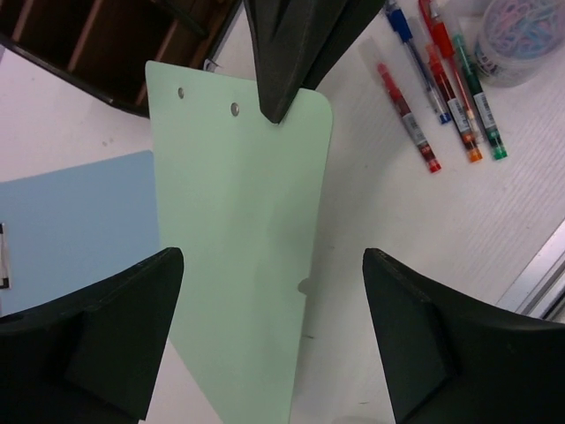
From the lens, the surface at x=281, y=77 is about 0.158 metres away.
Straight-line distance, the surface at x=461, y=373 to the surface at x=341, y=365: 0.308 metres.
The depth of the surface at x=318, y=127 is 0.156 metres.
The camera sees the surface at x=420, y=48 at a depth of 0.310 metres.
Relative to the camera, the surface at x=168, y=396 sits at a depth of 0.420 metres.
Depth comparison of the surface at x=461, y=373 and the surface at x=341, y=365: the farther is the surface at x=341, y=365.
The surface at x=105, y=281 sits 0.103 metres from the camera.
